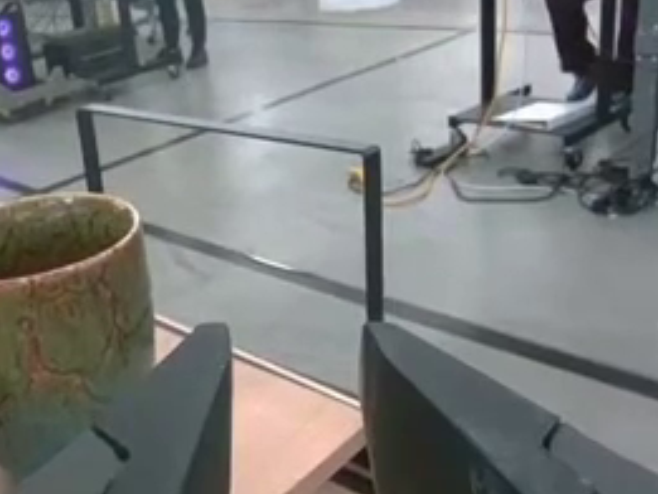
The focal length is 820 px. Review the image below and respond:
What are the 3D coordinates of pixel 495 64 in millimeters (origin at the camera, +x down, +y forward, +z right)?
(-772, 3542, 686)

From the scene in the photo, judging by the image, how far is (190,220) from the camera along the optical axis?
3026mm

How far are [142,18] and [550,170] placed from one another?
9.550 ft

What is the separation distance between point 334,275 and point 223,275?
13.95 inches

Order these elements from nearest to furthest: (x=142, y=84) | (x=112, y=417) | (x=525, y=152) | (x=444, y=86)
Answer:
1. (x=112, y=417)
2. (x=525, y=152)
3. (x=444, y=86)
4. (x=142, y=84)

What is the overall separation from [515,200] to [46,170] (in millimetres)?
1974

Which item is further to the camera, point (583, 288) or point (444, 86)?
point (444, 86)

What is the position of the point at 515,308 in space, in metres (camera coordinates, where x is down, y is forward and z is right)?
(0.165, 2.324, 0.495)

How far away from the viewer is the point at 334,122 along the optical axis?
150.98 inches

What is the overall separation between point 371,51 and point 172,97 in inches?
48.26

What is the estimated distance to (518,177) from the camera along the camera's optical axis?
317.7 centimetres

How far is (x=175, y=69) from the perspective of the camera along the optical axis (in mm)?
5022

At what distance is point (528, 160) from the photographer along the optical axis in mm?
3293

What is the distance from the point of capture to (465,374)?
3.58 inches

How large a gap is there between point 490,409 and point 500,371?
2027mm

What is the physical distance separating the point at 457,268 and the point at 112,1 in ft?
10.44

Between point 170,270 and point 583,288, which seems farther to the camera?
point 170,270

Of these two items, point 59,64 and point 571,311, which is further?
point 59,64

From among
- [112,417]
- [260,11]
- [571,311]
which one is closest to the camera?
[112,417]

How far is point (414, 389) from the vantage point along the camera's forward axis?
0.283 feet

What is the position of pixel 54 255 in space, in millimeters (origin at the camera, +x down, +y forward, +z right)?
(4, 381, -132)

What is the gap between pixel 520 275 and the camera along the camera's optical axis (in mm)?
2490

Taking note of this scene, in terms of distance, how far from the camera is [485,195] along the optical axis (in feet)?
10.06
